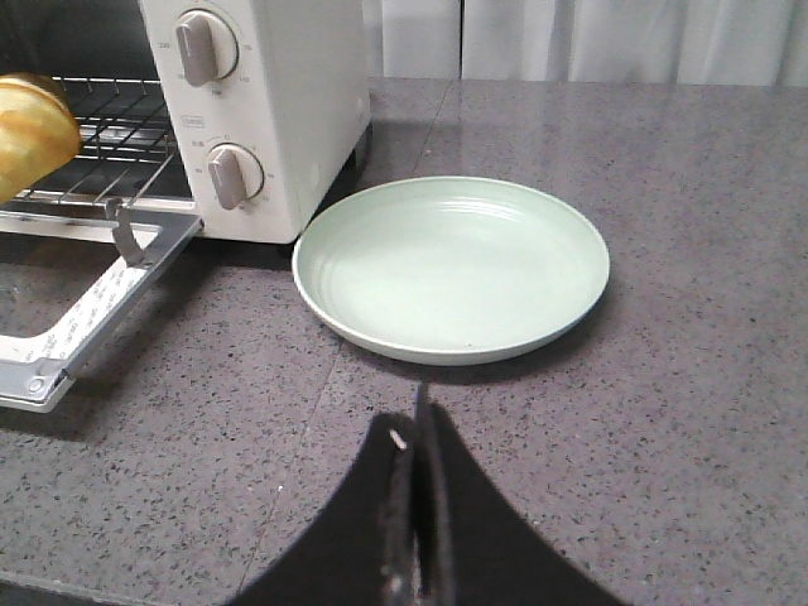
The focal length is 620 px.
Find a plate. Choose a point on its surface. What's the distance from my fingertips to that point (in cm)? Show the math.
Where the fingertips would meet: at (416, 459), depth ~ 11.7 cm
Plate: at (433, 270), depth ~ 41.3 cm
Forward = object depth - fingertip depth = 41.3 - 11.7 = 29.6 cm
Right of the fingertips ~ 1.9 cm
Down from the fingertips ~ -4.4 cm
Distance = sqrt(forward**2 + right**2 + down**2) = sqrt(29.6**2 + 1.9**2 + (-4.4)**2) = 30.0 cm
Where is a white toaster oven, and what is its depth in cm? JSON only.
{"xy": [222, 112], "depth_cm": 35.4}
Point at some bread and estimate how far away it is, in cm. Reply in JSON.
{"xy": [41, 139], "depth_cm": 37.0}
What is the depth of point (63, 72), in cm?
61.7
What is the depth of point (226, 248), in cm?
45.1
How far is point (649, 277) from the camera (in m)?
0.403
